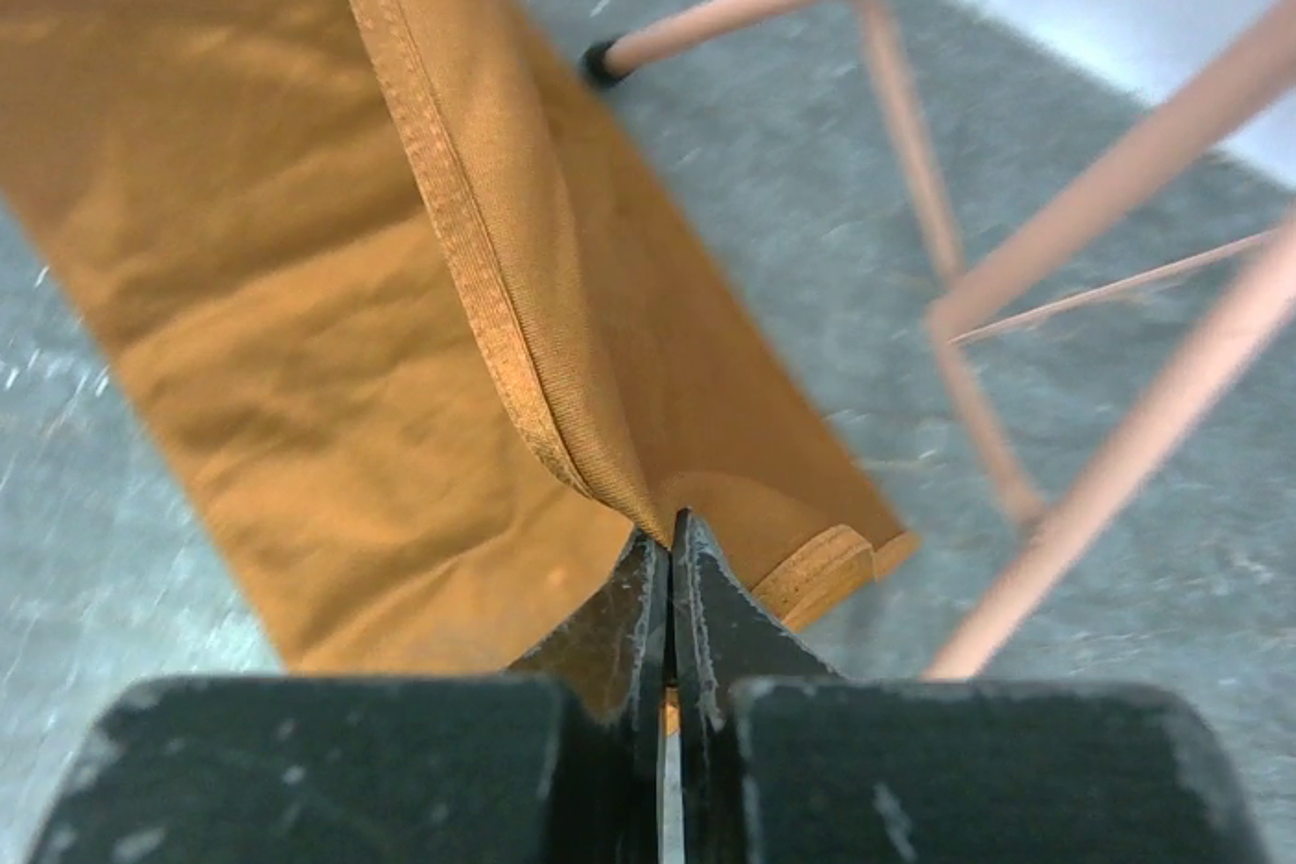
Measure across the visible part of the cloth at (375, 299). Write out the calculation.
Actual span ≈ 23.5 cm
Edge pixels: (153, 438), (629, 142)
Span in pixels = √((629 − 153)² + (438 − 142)²) = 561 px
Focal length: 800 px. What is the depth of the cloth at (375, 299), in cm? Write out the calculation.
Depth = focal length × actual span ÷ span in pixels = 800 × 23.5 ÷ 561 = 33.5 cm
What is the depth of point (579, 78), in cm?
37.9
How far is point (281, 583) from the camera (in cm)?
29.9
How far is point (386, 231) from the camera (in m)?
0.343
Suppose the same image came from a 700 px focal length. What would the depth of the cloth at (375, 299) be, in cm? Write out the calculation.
Depth = focal length × actual span ÷ span in pixels = 700 × 23.5 ÷ 561 = 29.3 cm
